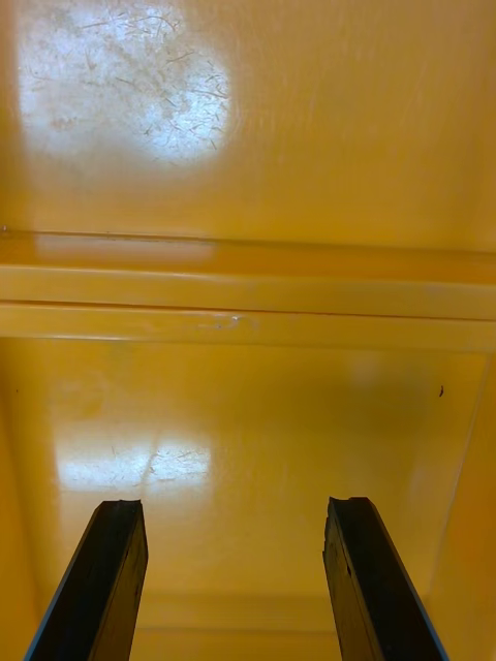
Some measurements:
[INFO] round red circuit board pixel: not in the image
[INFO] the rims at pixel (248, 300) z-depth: 16.7 cm
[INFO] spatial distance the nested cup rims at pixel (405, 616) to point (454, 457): can't see any nested cup rims
